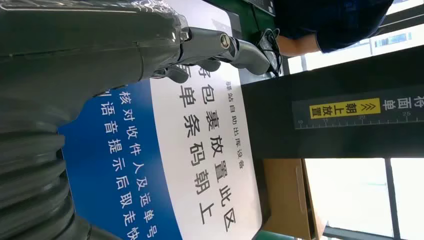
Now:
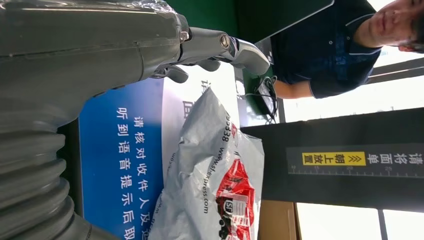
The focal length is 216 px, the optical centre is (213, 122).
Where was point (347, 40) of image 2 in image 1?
out of view
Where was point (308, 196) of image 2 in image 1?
[317, 151]
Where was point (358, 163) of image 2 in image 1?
[372, 111]
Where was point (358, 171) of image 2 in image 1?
[372, 119]
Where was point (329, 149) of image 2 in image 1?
[339, 99]
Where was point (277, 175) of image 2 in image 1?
[283, 132]
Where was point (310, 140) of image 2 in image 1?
[317, 91]
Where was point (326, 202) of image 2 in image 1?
[336, 155]
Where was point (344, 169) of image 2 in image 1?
[356, 119]
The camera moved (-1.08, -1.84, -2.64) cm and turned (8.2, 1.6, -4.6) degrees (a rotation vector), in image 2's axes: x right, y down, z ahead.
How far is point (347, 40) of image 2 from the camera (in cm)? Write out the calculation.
In image 1: out of view, so can't triangulate
Depth by eye ≈ 84.9 cm
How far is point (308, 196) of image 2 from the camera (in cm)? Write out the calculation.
In image 1: (317, 151)
Lens distortion: small
Corrected for the turn = (317, 151) rotated by (-8.2, -1.6, 4.6) degrees = (309, 191)
Disparity in y = 191 - 196 = -5 px, too small to triangulate
Depth by eye ≈ 37.4 cm
